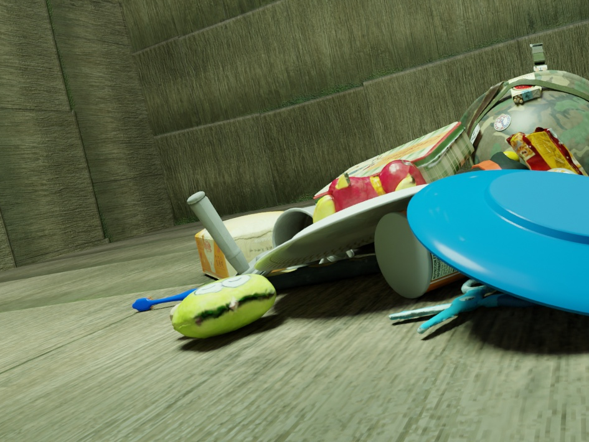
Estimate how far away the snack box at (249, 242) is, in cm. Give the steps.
Edges: (194, 236), (279, 216)
Real span ≈ 13.0 cm
Apparent span = √((279 - 194)² + (236 - 216)²) = 87 px
Focal length ≈ 570 px
Depth = focal length · real span / apparent span = 570 · 13.0 / 87 = 85.2 cm
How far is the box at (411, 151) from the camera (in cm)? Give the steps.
Edges: (349, 176), (463, 127)
Real span ≈ 16.5 cm
Apparent span = √((463 - 349)² + (176 - 127)²) = 124 px
Depth = focal length · real span / apparent span = 570 · 16.5 / 124 = 75.8 cm
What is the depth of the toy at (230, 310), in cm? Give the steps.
Edges: (171, 322), (276, 291)
Real span ≈ 9.8 cm
Apparent span = √((276 - 171)² + (322 - 291)²) = 109 px
Depth = focal length · real span / apparent span = 570 · 9.8 / 109 = 51.2 cm
